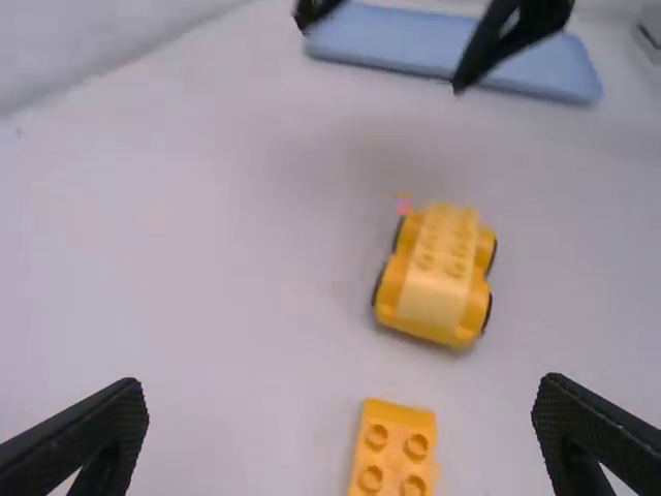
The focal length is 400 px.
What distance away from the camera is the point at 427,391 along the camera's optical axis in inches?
8.04

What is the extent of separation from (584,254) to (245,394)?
247 mm

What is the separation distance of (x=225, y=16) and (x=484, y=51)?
612mm

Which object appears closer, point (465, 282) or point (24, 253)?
point (465, 282)

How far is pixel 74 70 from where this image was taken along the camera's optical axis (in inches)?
17.40

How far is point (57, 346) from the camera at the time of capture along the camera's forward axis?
8.24 inches

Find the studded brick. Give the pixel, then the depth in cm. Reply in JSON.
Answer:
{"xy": [391, 453], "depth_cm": 16.5}

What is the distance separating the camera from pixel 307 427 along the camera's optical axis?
0.19 metres

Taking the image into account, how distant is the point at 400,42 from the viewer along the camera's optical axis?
0.58m

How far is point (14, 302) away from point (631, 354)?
35.2 centimetres

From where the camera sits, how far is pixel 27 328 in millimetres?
217

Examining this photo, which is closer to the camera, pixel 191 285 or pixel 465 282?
pixel 465 282

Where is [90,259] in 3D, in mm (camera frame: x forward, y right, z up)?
(254, -158, -5)

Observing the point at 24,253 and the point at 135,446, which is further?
the point at 24,253

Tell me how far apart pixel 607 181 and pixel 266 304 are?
322 mm

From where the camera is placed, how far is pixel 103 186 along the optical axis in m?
0.31

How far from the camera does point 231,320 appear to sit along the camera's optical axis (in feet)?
0.75

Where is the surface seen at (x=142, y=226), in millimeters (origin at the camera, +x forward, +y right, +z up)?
(279, -137, 17)
